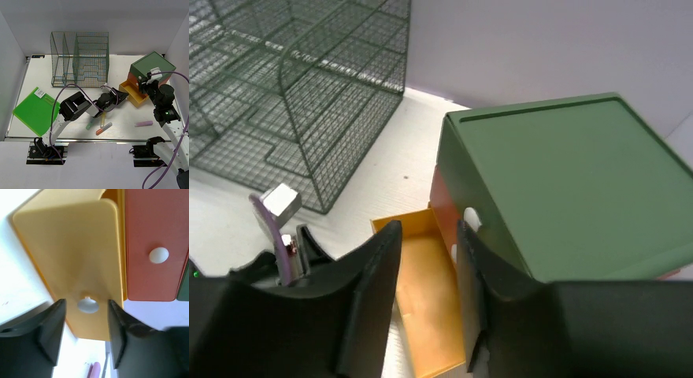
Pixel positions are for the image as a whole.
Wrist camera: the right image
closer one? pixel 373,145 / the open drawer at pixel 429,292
the open drawer at pixel 429,292
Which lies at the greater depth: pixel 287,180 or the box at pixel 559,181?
pixel 287,180
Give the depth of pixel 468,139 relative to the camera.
approximately 25.7 cm
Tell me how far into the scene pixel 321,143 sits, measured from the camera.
approximately 51.9 cm
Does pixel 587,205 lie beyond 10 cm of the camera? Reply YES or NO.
YES
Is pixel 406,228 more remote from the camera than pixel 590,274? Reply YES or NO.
YES
